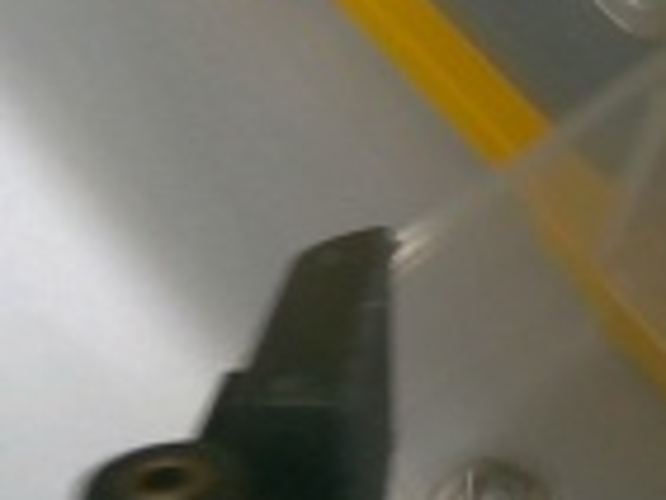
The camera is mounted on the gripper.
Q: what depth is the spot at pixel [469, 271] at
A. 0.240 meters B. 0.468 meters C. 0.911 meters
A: A.
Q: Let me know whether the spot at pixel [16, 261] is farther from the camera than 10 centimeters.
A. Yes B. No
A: A.
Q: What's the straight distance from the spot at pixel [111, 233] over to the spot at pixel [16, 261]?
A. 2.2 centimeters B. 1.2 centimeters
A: A.
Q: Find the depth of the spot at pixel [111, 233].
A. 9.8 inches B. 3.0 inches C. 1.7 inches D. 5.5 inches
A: A.
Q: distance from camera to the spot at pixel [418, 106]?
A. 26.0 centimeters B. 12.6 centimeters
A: A.
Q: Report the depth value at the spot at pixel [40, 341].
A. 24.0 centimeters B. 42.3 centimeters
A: A.
